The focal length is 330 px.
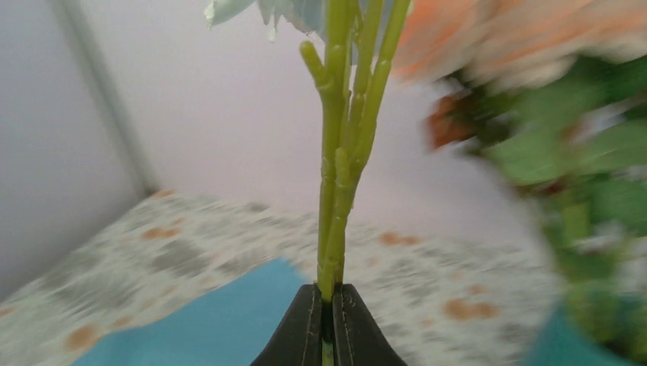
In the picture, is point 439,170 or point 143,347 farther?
point 439,170

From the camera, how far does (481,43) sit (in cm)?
16.0

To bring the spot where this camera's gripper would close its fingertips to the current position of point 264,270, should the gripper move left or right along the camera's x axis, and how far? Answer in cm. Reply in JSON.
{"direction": "left", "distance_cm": 10.9}

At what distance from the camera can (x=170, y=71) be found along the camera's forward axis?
63.7 centimetres

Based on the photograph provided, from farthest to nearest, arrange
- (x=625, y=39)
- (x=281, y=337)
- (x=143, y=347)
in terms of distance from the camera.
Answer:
(x=143, y=347), (x=625, y=39), (x=281, y=337)

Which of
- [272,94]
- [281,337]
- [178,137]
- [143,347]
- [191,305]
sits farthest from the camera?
[178,137]

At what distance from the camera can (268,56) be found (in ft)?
1.80

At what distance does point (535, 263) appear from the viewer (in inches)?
21.53

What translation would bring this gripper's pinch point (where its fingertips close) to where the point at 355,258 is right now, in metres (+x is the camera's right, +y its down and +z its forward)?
(0.052, 0.097, 0.493)

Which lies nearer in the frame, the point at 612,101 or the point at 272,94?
the point at 612,101

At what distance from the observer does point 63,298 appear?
0.56 meters

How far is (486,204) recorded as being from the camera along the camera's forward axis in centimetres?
55.6

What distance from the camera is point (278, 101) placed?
0.59 m

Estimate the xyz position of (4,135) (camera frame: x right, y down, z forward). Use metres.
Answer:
(-0.558, -0.088, 0.564)

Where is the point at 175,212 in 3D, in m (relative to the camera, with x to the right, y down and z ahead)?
(-0.348, 0.061, 0.757)

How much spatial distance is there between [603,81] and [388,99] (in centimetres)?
37.2

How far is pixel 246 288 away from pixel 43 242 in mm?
437

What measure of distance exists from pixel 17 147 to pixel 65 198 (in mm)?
129

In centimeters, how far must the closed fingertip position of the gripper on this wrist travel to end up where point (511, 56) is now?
14.0

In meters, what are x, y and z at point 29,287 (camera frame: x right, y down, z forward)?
(-0.535, 0.184, 0.587)

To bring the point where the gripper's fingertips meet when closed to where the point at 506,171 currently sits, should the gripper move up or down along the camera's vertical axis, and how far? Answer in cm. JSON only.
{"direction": "up", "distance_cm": 4.2}

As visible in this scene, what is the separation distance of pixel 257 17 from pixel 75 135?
1.535 ft

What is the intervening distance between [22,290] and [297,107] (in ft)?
1.95

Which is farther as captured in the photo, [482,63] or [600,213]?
[600,213]

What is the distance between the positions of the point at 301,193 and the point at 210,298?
26.9 centimetres

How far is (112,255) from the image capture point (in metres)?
0.64

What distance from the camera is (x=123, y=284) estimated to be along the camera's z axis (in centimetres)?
57.9
